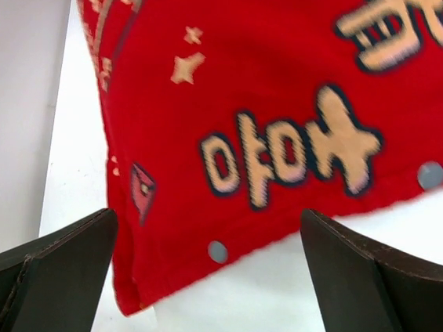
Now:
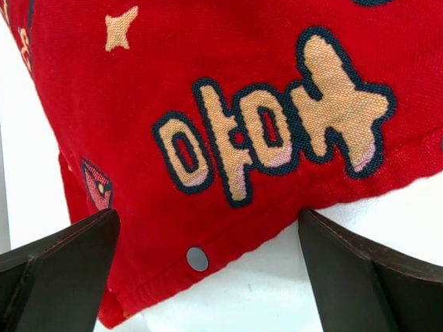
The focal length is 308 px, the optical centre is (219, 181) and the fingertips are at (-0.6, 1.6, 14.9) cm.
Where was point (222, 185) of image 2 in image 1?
[246, 192]
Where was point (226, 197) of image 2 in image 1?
[248, 201]
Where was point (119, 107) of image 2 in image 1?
[174, 125]
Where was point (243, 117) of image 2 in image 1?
[270, 142]
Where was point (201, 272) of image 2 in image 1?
[219, 263]
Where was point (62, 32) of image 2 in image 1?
[141, 66]
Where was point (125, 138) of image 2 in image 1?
[175, 149]
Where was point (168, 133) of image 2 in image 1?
[210, 148]
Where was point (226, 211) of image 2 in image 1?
[246, 212]
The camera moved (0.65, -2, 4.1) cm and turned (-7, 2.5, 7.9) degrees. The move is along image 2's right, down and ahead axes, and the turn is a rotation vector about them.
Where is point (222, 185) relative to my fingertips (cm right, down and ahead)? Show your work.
Match in image 1: (246, 192)
Lens distortion: small
Corrected for the turn = (246, 192) rotated by (7, -2.5, -7.9) degrees = (231, 152)
Parallax in y = 152 - 185 = -33 px
Pixels from centre = 152 - 181 = -29 px
Depth = (focal length × move down - pixels from centre × move ahead) / parallax = (308 × (-2) - (-29) × 4.1) / (-33) = (-616 - (-118.9)) / (-33) = -497.1 / (-33) = 15.1 cm
Right of the camera = (x - centre x) × depth / focal length = (222 - 219) × 15.1 / 308 = 0.1 cm
Down from the camera = (y - centre y) × depth / focal length = (185 - 181) × 15.1 / 308 = 0.2 cm
Offset = (right, down, depth) - fingertips = (0.1, 0.2, 15.1) - (-0.6, 1.6, 14.9) = (0.7, -1.4, 0.2) cm
Between the fingers? maybe
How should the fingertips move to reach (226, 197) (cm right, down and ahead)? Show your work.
Match in image 1: (248, 201)
Lens distortion: small
Corrected for the turn = (248, 201) rotated by (7, -2.5, -7.9) degrees = (234, 160)
Parallax in y = 160 - 197 = -37 px
Pixels from centre = 160 - 181 = -21 px
Depth = (focal length × move down - pixels from centre × move ahead) / parallax = (308 × (-2) - (-21) × 4.1) / (-37) = (-616 - (-86.1)) / (-37) = -529.9 / (-37) = 14.3 cm
Right of the camera = (x - centre x) × depth / focal length = (226 - 219) × 14.3 / 308 = 0.3 cm
Down from the camera = (y - centre y) × depth / focal length = (197 - 181) × 14.3 / 308 = 0.7 cm
Offset = (right, down, depth) - fingertips = (0.3, 0.7, 14.3) - (-0.6, 1.6, 14.9) = (0.9, -0.9, -0.6) cm
Between the fingers? maybe
